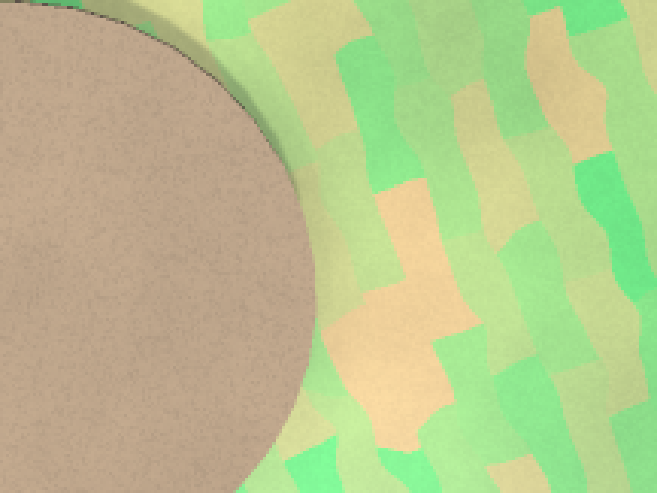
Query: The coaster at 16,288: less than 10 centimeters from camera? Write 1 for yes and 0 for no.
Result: 0
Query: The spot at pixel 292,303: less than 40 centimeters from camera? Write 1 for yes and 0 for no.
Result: 1
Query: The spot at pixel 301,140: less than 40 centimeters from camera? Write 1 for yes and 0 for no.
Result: 1
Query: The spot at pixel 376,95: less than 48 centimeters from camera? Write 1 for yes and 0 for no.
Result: 1
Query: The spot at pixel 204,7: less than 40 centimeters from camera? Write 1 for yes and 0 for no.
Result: 1
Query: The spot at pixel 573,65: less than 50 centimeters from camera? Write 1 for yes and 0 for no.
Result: 1
